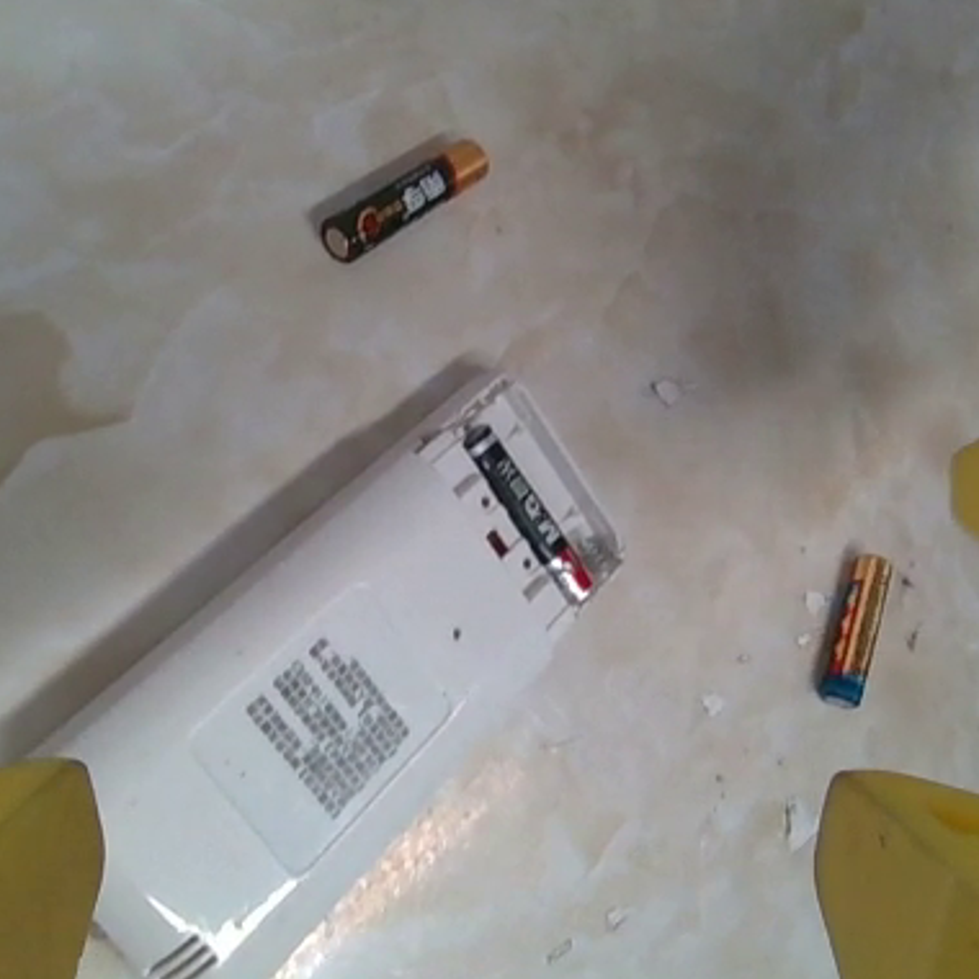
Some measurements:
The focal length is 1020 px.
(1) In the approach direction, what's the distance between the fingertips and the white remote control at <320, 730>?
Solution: About 66 mm along the axis.
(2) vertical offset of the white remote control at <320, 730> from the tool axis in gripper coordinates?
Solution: You'd move 48 mm down.
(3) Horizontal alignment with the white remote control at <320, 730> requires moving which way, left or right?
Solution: My answer: left.
